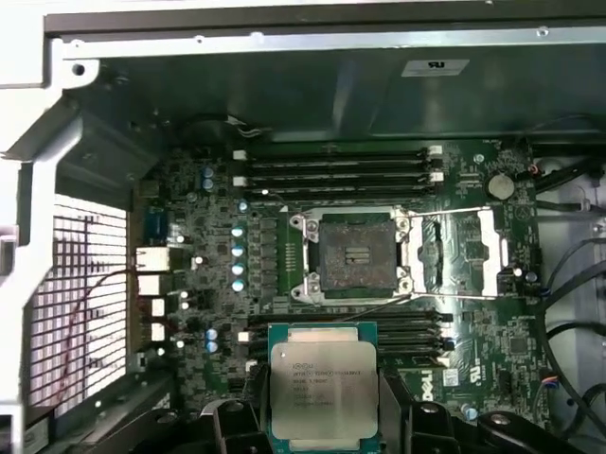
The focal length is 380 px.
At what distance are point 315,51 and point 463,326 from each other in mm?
233

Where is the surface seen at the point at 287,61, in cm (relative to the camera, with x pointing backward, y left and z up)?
(-18.2, 0.7, 8.3)

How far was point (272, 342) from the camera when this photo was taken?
153mm

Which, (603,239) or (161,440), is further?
(603,239)

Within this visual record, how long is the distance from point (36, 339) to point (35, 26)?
128 millimetres

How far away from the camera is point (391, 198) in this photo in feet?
0.966

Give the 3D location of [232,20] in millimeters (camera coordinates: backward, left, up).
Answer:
(-150, 28, 86)

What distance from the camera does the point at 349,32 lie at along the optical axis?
0.149 m

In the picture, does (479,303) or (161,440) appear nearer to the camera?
(161,440)

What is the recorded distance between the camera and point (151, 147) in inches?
9.45

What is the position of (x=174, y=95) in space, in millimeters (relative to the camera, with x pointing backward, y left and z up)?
(-213, 73, 78)

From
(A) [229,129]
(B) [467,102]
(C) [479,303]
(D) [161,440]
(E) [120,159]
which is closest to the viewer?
(D) [161,440]

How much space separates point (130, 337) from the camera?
25.7 cm

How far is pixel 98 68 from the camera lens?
15.2 cm

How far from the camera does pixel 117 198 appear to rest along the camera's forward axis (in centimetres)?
24.6

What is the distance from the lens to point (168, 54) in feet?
0.492

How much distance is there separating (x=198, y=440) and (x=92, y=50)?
0.494ft

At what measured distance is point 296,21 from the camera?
0.490 feet

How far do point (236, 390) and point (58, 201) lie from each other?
18.9 centimetres

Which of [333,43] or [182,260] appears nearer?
[333,43]

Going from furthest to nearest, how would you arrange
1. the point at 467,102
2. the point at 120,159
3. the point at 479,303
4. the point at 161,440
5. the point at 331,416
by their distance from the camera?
the point at 479,303
the point at 467,102
the point at 120,159
the point at 331,416
the point at 161,440

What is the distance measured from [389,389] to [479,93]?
0.180 m
